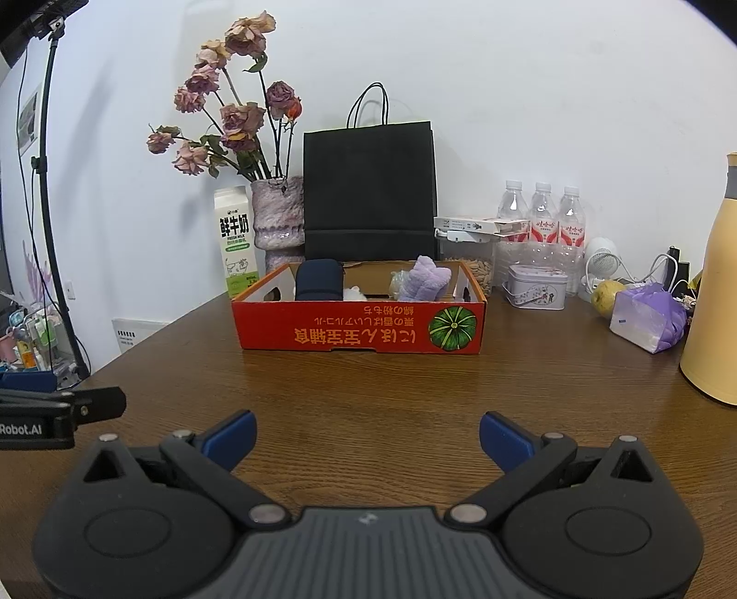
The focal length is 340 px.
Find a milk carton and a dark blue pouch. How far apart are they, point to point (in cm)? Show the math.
Milk carton: at (236, 240), depth: about 65.7 cm
Dark blue pouch: at (319, 280), depth: about 49.6 cm
Gap in the image plane: about 23.3 cm
Depth gap = 65.7 - 49.6 = 16.1 cm
Straight-line distance = sqrt(gap in the image plane^2 + depth gap^2) = sqrt(23.3^2 + 16.1^2) = 28.3 cm
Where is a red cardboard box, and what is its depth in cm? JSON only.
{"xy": [359, 330], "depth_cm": 42.9}
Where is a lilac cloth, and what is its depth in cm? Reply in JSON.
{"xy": [426, 279], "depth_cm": 47.5}
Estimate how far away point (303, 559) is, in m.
0.044
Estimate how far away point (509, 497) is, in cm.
6.0
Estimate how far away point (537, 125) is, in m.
0.544
